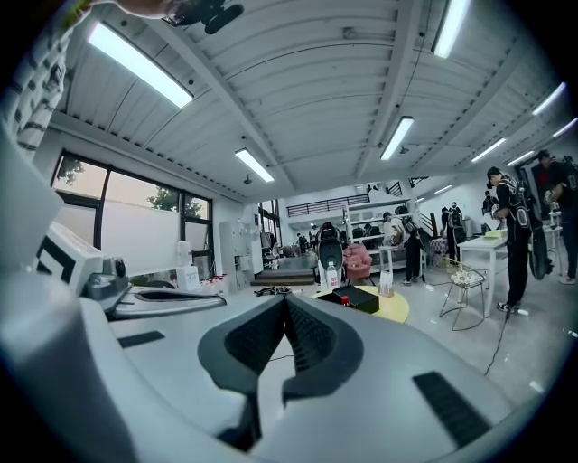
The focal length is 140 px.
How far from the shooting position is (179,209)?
8.679 ft

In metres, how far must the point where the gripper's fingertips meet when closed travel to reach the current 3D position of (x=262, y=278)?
3.866

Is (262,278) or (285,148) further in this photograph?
(262,278)

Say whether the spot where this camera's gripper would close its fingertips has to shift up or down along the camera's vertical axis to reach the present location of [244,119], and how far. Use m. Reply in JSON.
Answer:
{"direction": "up", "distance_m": 1.454}

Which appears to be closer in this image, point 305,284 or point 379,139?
point 379,139

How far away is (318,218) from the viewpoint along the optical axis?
5.107m

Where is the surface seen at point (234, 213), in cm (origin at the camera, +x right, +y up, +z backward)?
(-172.7, 51.3, -420.1)

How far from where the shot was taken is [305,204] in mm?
5228

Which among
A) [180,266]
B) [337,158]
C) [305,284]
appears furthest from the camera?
[305,284]

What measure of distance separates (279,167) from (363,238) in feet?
8.118

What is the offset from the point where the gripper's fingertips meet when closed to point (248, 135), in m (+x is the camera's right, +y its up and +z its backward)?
(-0.629, 1.584, -1.803)

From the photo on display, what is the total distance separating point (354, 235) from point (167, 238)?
424.4 centimetres

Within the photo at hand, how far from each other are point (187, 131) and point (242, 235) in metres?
2.706

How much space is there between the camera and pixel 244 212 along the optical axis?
15.432 feet

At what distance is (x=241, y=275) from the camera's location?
334.6 cm

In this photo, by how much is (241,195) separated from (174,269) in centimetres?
297.8

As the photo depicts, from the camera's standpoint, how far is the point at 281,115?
62.92 inches

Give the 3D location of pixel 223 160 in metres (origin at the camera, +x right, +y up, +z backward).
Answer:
(-1.318, 1.414, -2.463)

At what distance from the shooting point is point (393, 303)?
561mm

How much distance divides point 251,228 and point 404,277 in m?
4.207

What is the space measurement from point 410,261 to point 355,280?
4.060 feet

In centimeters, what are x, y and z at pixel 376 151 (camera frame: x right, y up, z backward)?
(195.3, 174.0, -248.4)

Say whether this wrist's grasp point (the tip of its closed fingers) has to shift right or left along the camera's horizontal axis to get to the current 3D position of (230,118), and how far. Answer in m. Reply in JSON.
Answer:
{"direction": "left", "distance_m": 0.792}

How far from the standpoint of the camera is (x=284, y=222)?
528.5 cm

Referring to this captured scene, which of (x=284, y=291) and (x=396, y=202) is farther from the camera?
(x=396, y=202)

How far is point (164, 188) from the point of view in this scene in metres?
2.340

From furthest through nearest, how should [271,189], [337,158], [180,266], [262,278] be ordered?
[271,189] > [262,278] > [337,158] > [180,266]
